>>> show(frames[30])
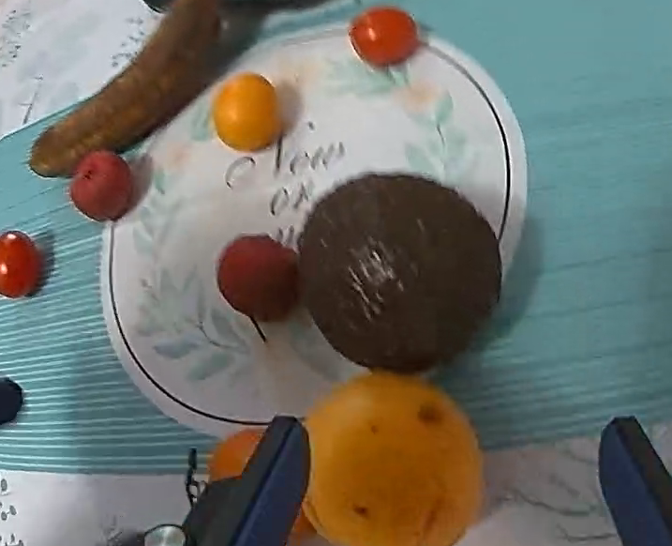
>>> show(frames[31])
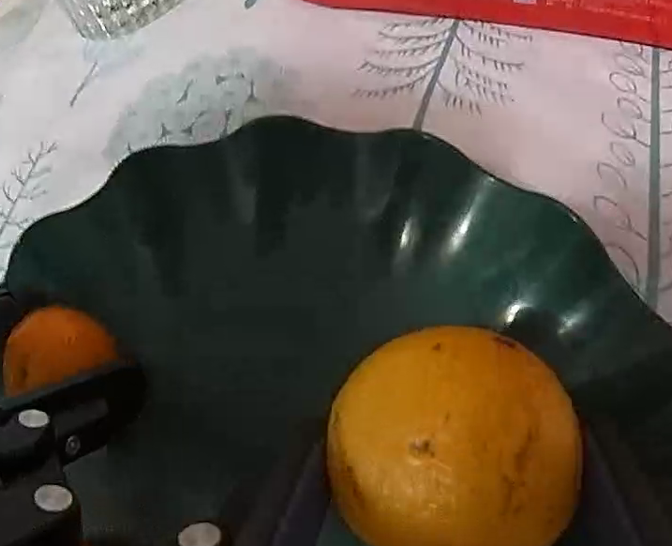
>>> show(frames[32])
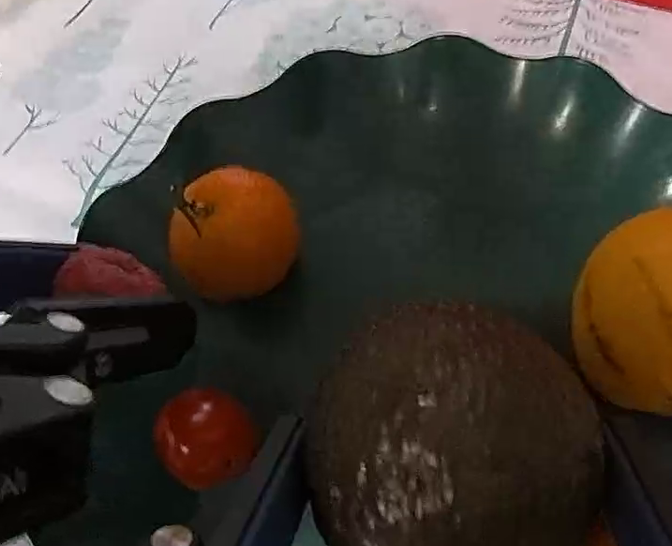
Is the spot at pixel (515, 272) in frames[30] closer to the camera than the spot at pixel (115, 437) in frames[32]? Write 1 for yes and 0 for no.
0
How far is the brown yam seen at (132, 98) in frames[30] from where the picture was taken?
0.274 m
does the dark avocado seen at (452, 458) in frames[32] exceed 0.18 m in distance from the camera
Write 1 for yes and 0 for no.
0
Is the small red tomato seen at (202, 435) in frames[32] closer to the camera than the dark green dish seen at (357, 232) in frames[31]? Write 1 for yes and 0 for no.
1
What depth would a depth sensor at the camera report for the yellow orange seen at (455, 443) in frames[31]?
0.093 m
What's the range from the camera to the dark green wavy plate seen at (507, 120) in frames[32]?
0.180 m
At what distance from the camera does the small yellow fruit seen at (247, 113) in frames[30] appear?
0.244 m
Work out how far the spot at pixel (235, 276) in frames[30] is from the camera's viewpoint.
0.207 m
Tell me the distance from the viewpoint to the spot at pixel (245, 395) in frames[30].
0.216 m
